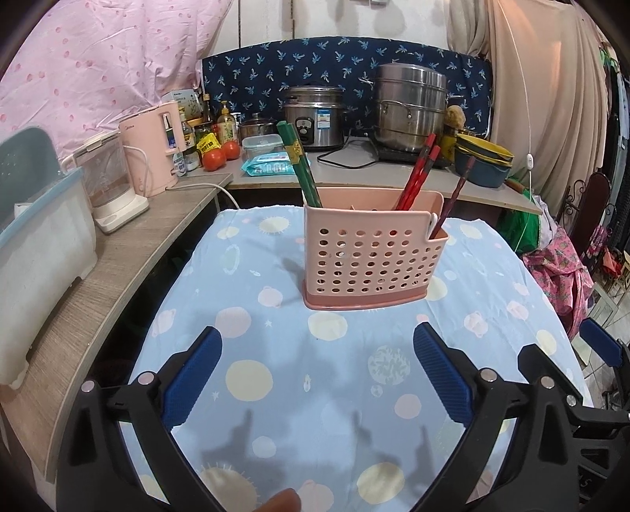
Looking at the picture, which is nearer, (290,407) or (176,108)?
(290,407)

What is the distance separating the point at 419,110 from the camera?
2.125ft

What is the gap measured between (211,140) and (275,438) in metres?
1.010

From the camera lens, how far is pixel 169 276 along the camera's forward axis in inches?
16.13

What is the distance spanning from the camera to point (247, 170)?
662mm

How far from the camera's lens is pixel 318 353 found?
10.48 inches

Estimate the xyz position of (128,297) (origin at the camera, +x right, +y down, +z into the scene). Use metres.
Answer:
(-0.281, 0.063, 0.279)

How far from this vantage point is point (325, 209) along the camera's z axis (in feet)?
0.770

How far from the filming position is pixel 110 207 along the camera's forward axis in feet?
1.345

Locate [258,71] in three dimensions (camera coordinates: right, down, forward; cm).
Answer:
(-27.2, -88.1, 89.1)

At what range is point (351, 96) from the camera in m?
0.953

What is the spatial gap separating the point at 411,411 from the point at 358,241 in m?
0.198

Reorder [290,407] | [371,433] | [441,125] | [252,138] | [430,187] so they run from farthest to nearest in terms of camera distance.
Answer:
[252,138] > [441,125] > [430,187] > [290,407] > [371,433]

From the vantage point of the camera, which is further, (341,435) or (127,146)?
(127,146)

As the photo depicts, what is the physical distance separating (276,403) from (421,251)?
0.243 meters

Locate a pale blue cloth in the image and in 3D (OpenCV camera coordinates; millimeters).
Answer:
[276,374], at (-44, 133, 244)

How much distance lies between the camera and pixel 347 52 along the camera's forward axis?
2.627ft

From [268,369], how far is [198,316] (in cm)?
12.8
